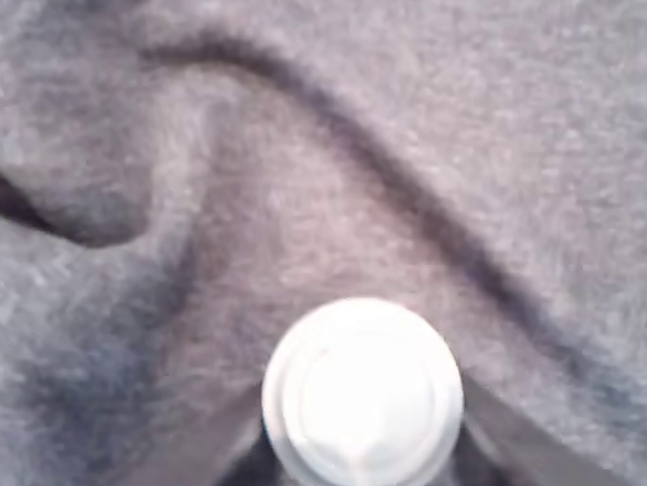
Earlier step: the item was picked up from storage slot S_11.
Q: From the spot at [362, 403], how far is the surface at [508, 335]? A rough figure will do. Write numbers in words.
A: Six centimetres.
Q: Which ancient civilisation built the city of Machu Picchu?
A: The Inca
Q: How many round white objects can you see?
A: There is one round white object.
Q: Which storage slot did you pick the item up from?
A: Slot S_11
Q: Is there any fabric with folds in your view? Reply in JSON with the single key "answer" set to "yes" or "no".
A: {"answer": "yes"}
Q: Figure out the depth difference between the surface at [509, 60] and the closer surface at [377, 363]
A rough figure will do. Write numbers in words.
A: Six centimetres.
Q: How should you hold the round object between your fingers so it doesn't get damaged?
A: Grip it gently but steadily.
